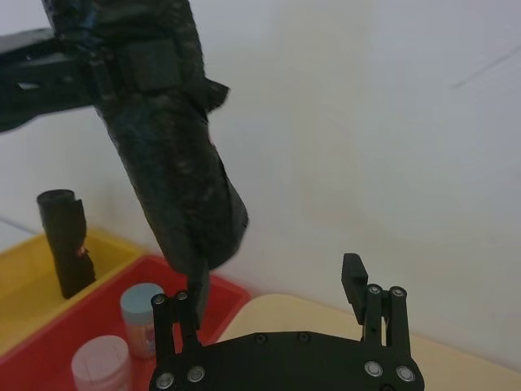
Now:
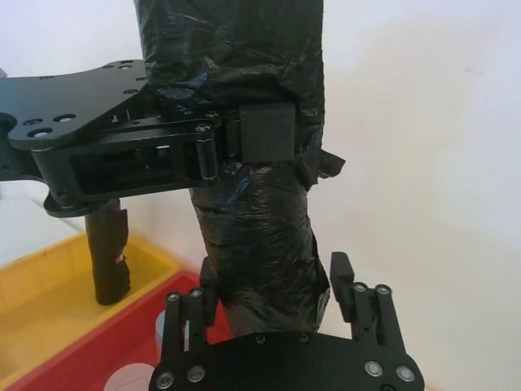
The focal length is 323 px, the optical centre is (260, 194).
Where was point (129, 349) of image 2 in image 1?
[98, 334]
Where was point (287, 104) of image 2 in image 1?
[167, 39]
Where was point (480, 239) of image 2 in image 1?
[398, 181]
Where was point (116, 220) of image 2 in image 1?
[72, 211]
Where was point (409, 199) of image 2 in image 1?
[337, 155]
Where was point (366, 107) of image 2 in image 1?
[289, 75]
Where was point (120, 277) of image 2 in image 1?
[84, 269]
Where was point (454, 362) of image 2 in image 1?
hidden
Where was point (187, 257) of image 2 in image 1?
[148, 242]
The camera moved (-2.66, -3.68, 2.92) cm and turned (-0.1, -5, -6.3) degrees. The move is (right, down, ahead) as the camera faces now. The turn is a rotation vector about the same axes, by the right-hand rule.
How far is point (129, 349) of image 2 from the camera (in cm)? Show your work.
In image 1: (98, 334)
Lens distortion: small
Corrected for the turn = (98, 334) rotated by (0.1, 5, 6.3) degrees = (118, 311)
Shift in y = 311 − 349 = -38 px
Pixels from centre = 311 − 194 = 117 px
Depth = (focal length × move down − pixels from centre × move ahead) / shift = (323 × (-3.68) − 117 × 2.92) / (-38) = (-1188.64 − 341.64) / (-38) = -1530.28 / (-38) = 40.3 cm
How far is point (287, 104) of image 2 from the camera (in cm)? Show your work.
In image 1: (167, 39)
Lens distortion: small
Corrected for the turn = (167, 39) rotated by (0.1, 5, 6.3) degrees = (214, 34)
Shift in x = 214 − 287 = -73 px
Pixels from centre = 214 − 260 = -46 px
Depth = (focal length × move right − pixels from centre × move ahead) / shift = (323 × (-2.66) − (-46) × 2.92) / (-73) = (-859.18 − (-134.32)) / (-73) = -724.86 / (-73) = 9.9 cm
